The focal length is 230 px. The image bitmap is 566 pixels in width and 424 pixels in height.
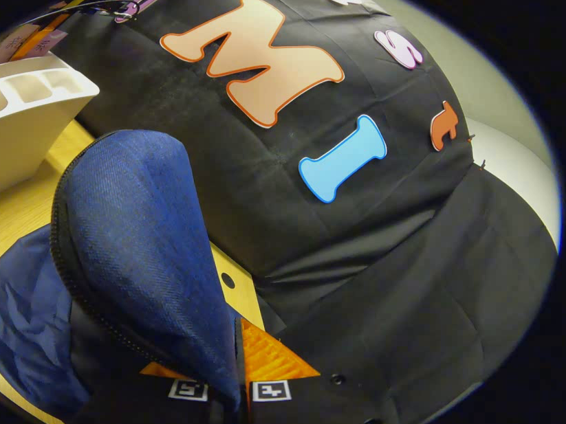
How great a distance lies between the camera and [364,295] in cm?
75.3

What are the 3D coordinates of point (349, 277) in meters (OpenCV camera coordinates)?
(0.266, 0.276, 0.792)

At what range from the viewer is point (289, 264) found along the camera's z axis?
0.679 metres

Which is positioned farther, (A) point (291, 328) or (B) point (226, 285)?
(A) point (291, 328)

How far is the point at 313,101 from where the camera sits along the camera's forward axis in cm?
45.7

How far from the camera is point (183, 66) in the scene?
34.0 centimetres

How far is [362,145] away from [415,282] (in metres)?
0.616

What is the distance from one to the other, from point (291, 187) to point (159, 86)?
0.421 metres

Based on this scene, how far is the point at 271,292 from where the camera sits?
730 mm

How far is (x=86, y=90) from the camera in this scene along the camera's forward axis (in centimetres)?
15.3

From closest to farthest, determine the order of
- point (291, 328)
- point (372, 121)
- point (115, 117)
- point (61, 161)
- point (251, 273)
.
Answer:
point (61, 161), point (115, 117), point (372, 121), point (251, 273), point (291, 328)

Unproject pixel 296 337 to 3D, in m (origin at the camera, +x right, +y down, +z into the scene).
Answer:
(0.080, 0.545, 0.731)

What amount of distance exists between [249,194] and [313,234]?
241 mm

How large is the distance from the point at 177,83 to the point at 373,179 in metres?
0.587

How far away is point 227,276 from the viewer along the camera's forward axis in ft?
1.722

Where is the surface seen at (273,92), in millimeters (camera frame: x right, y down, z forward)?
(-4, -301, 423)

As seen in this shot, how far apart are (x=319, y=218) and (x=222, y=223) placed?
0.887ft

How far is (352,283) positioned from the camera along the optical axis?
2.597 feet

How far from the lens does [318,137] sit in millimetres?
507

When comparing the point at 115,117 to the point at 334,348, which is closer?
the point at 115,117

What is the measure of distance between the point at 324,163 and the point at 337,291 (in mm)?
550

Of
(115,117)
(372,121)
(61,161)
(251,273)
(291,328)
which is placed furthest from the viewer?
(291,328)

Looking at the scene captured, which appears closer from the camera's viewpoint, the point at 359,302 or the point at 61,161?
the point at 61,161
